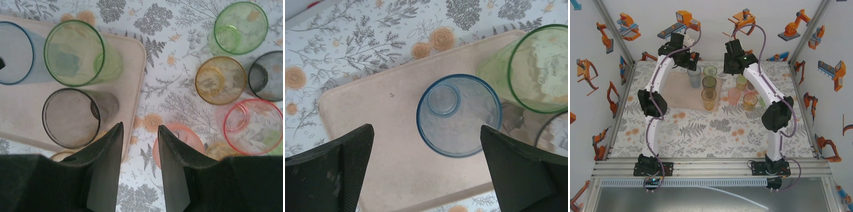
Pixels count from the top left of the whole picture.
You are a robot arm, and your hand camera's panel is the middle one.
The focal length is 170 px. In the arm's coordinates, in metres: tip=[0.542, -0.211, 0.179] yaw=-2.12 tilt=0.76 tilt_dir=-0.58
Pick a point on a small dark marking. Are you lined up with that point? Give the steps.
Small dark marking: pixel (392, 95)
Where the gripper would land if lowered vertically: (425, 122)
Gap right in the picture ≈ -0.056 m
Gap up in the picture ≈ 0.021 m
Picture right, in the arm's axes = (cos(yaw), sin(yaw)) = (cos(-2.12), sin(-2.12)) = (-0.522, -0.853)
Picture up, in the arm's axes = (-sin(yaw), cos(yaw)) = (0.853, -0.522)
Move = gap right * picture right + gap up * picture up = -0.056 * (-0.522, -0.853) + 0.021 * (0.853, -0.522) = (0.047, 0.037) m
New position = tip + move = (0.542, -0.211) + (0.047, 0.037) = (0.589, -0.174) m
Length of the move = sqrt(0.047^2 + 0.037^2) = 0.060 m
Lined up (within 0.02 m)? 0.060 >= 0.02, so no
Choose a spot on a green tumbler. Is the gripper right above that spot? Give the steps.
Green tumbler: pixel (532, 66)
Where the gripper would land if lowered vertically: (425, 122)
Gap right in the picture ≈ 0.122 m
Gap up in the picture ≈ 0.058 m
Picture right, in the arm's axes = (cos(yaw), sin(yaw)) = (cos(-2.12), sin(-2.12)) = (-0.522, -0.853)
Picture up, in the arm's axes = (-sin(yaw), cos(yaw)) = (0.853, -0.522)
Move = gap right * picture right + gap up * picture up = 0.122 * (-0.522, -0.853) + 0.058 * (0.853, -0.522) = (-0.014, -0.134) m
New position = tip + move = (0.542, -0.211) + (-0.014, -0.134) = (0.528, -0.345) m
Length of the move = sqrt((-0.014)^2 + (-0.134)^2) = 0.135 m
Lined up (within 0.02 m)? 0.135 >= 0.02, so no
